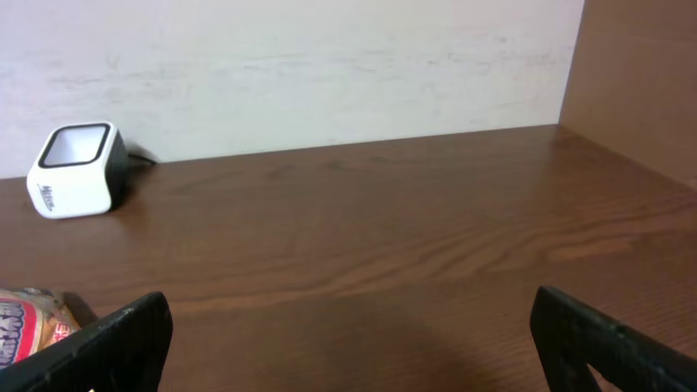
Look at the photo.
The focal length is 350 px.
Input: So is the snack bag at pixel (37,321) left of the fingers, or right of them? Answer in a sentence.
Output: Horizontally, the snack bag is offset from the gripper to the left.
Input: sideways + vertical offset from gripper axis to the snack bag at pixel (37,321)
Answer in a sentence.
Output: In the gripper's frame, pointing the fingers straight at the snack bag at pixel (37,321) calls for a shift of 8.6 inches left and 4.4 inches down.
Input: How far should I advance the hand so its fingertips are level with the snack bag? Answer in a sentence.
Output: The forward distance from the fingertips along the gripper's pointing direction to the snack bag is 4.5 inches.
